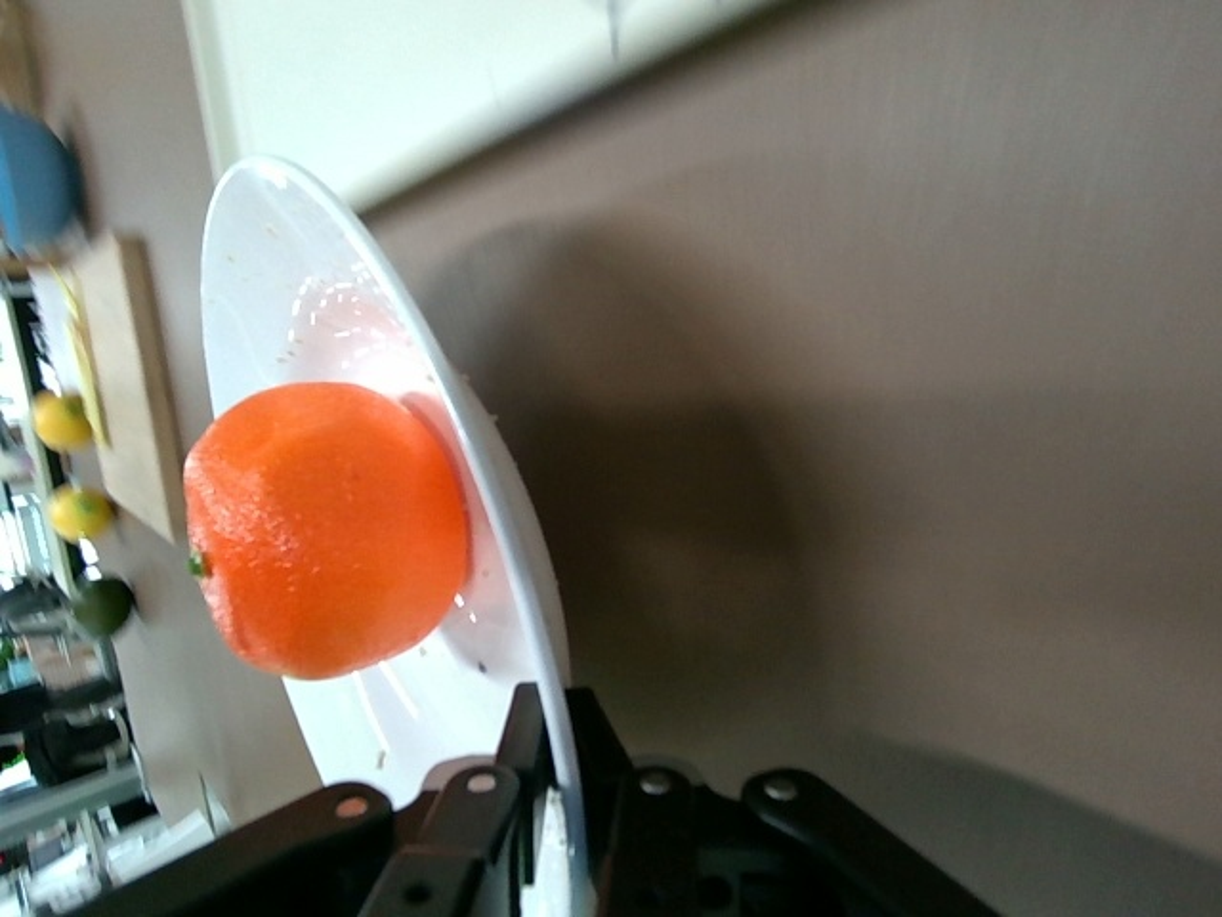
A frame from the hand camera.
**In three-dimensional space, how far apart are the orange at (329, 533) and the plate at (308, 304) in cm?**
Approximately 7.9 centimeters

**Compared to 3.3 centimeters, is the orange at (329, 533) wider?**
Yep

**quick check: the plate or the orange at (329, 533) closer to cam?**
The orange

